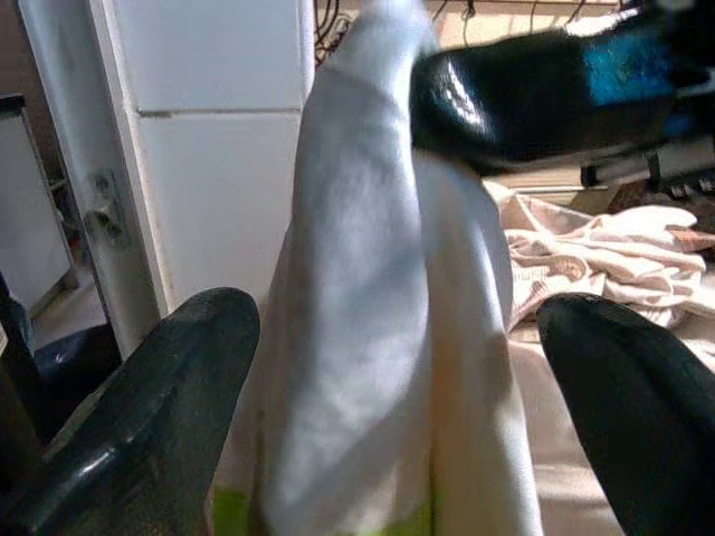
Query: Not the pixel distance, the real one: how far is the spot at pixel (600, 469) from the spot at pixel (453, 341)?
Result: 3.6 cm
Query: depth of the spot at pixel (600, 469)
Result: 8.2 cm
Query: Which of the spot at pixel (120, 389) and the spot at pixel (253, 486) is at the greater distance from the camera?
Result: the spot at pixel (253, 486)
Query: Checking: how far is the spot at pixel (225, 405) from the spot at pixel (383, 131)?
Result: 6.4 cm
